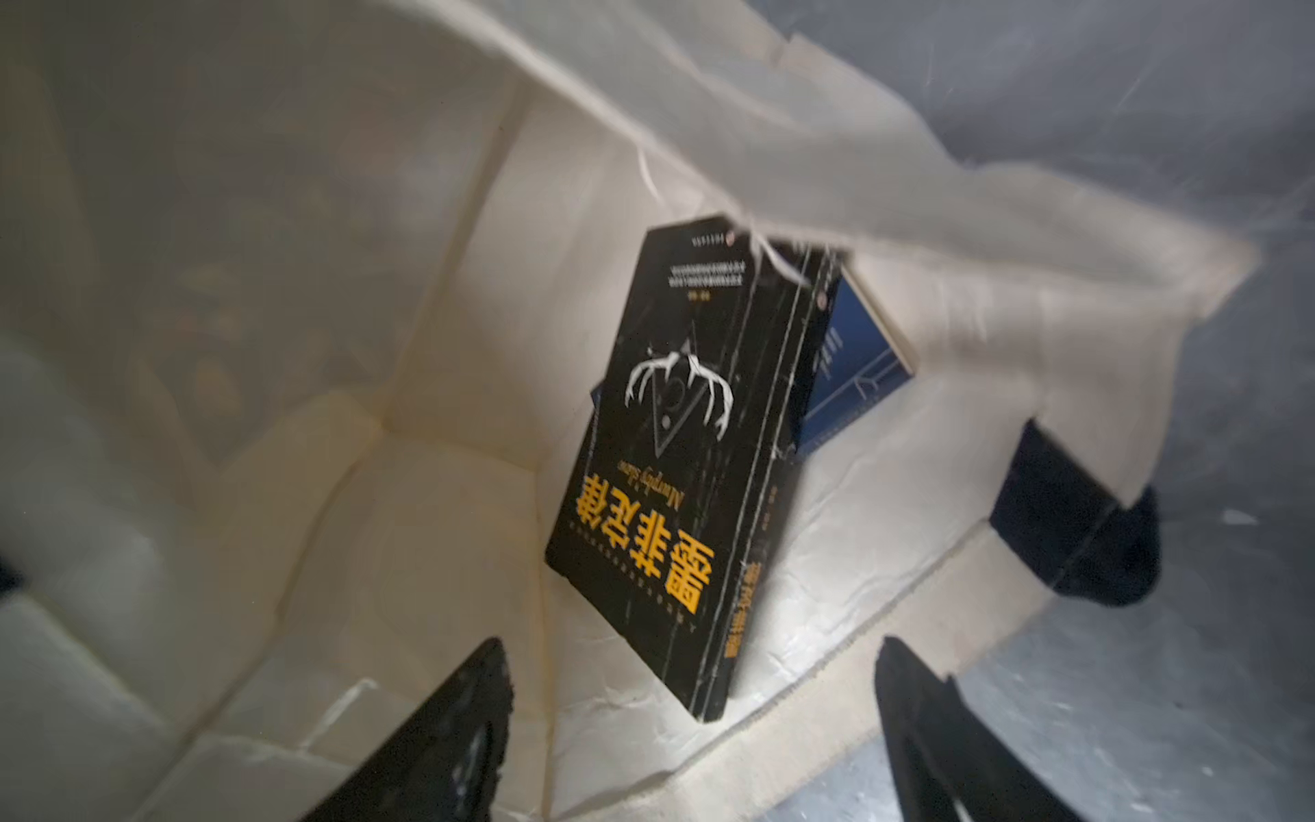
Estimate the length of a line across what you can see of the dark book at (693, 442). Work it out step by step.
Real span ≈ 18.8 cm
Edges: (630, 644), (754, 250)
Span in pixels = √((754 - 630)² + (644 - 250)²) = 413 px
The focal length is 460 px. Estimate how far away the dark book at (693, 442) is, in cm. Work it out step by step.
Distance = focal length · real span / span in pixels = 460 · 18.8 / 413 = 20.9 cm
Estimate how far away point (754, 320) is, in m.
0.207
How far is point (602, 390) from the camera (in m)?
0.289
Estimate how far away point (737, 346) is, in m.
0.213
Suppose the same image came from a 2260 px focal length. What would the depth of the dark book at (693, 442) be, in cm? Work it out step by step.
Distance = focal length · real span / span in pixels = 2260 · 18.8 / 413 = 102.9 cm
